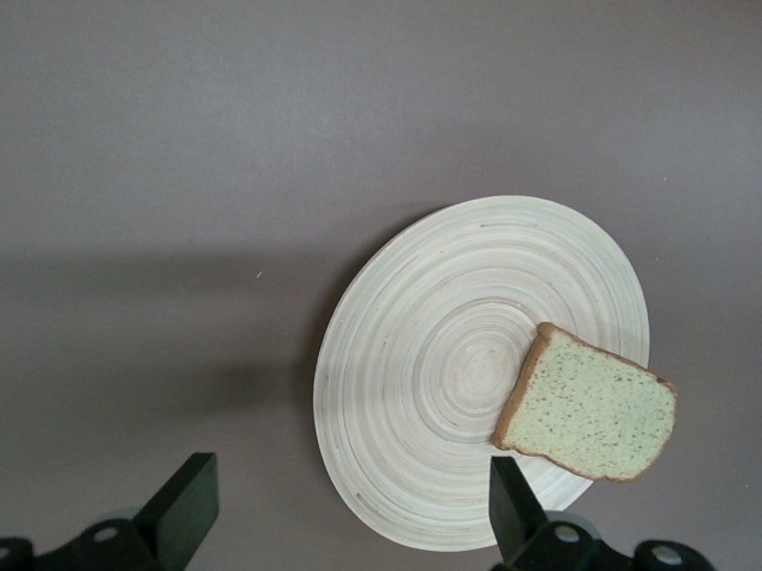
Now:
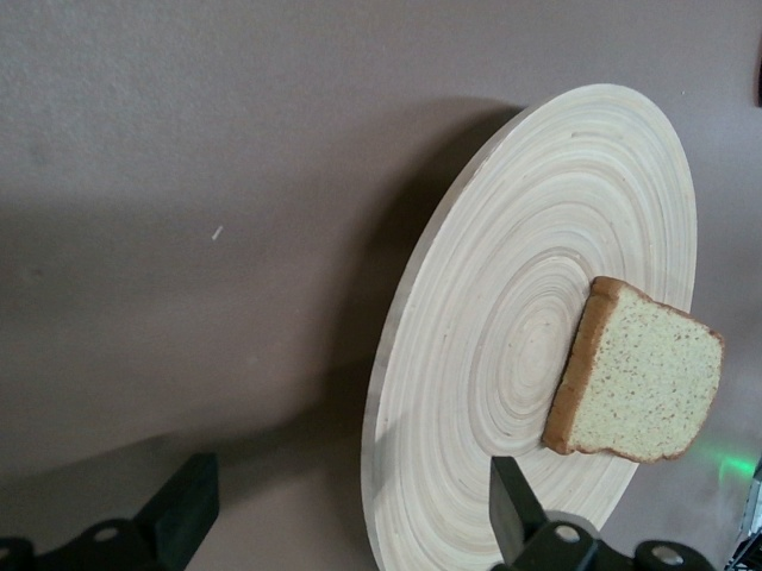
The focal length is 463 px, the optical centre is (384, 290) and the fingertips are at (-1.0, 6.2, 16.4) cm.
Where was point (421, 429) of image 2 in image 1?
[365, 396]
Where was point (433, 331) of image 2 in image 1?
[371, 337]
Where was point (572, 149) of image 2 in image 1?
[487, 233]
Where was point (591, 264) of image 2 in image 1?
[535, 312]
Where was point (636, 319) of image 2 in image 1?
[571, 357]
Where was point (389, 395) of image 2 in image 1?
[328, 364]
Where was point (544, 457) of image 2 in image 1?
[492, 451]
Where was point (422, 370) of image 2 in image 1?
[362, 359]
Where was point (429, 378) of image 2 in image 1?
[371, 366]
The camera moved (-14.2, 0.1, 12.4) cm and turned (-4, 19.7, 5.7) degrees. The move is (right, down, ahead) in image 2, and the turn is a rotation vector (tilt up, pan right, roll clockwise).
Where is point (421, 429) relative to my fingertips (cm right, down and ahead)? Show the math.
In image 1: (365, 396)
Lens distortion: small
Without the rotation = (365, 396) rotated by (4, -19.7, -5.7) degrees = (208, 378)
Parallax in x = 208 − 421 = -213 px
Pixels from centre = 208 − 384 = -176 px
Depth = (focal length × move right − pixels from centre × move ahead) ÷ parallax = (463 × (-14.2) − (-176) × 12.4) ÷ (-213) = (-6574.6 − (-2182.4)) ÷ (-213) = -4392.2 ÷ (-213) = 20.6 cm
Right of the camera = (x − centre x) × depth ÷ focal length = (421 − 384) × 20.6 ÷ 463 = 1.6 cm
Down from the camera = (y − centre y) × depth ÷ focal length = (429 − 290) × 20.6 ÷ 463 = 6.2 cm
Offset = (right, down, depth) − fingertips = (1.6, 6.2, 20.6) − (-1.0, 6.2, 16.4) = (2.6, 0.0, 4.2) cm
Is that point where the fingertips would close? no
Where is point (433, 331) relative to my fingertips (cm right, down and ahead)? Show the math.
In image 1: (371, 337)
Lens distortion: small
Without the rotation = (371, 337) rotated by (4, -19.7, -5.7) degrees = (208, 316)
Parallax in x = 208 − 433 = -225 px
Pixels from centre = 208 − 384 = -176 px
Depth = (focal length × move right − pixels from centre × move ahead) ÷ parallax = (463 × (-14.2) − (-176) × 12.4) ÷ (-225) = (-6574.6 − (-2182.4)) ÷ (-225) = -4392.2 ÷ (-225) = 19.5 cm
Right of the camera = (x − centre x) × depth ÷ focal length = (433 − 384) × 19.5 ÷ 463 = 2.1 cm
Down from the camera = (y − centre y) × depth ÷ focal length = (331 − 290) × 19.5 ÷ 463 = 1.7 cm
Offset = (right, down, depth) − fingertips = (2.1, 1.7, 19.5) − (-1.0, 6.2, 16.4) = (3.1, -4.5, 3.1) cm
Is that point where the fingertips would close? no
